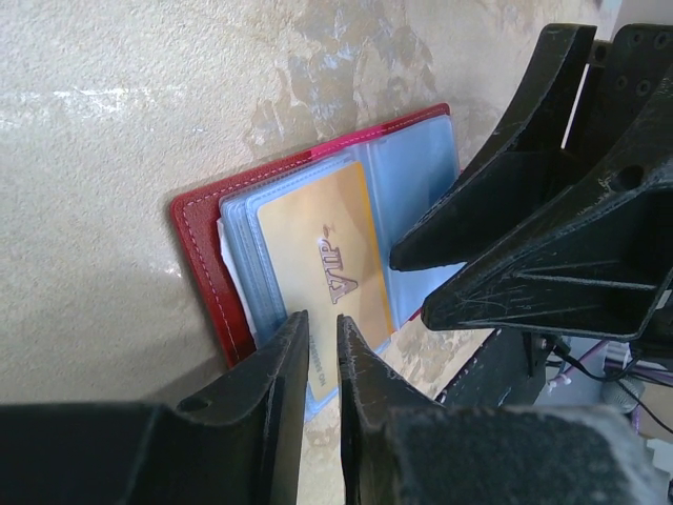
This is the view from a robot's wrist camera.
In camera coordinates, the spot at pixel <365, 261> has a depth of 0.175 m.
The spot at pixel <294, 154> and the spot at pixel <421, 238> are 0.066 m apart.
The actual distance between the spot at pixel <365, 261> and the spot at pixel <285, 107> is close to 0.069 m.
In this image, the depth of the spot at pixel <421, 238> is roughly 0.181 m.
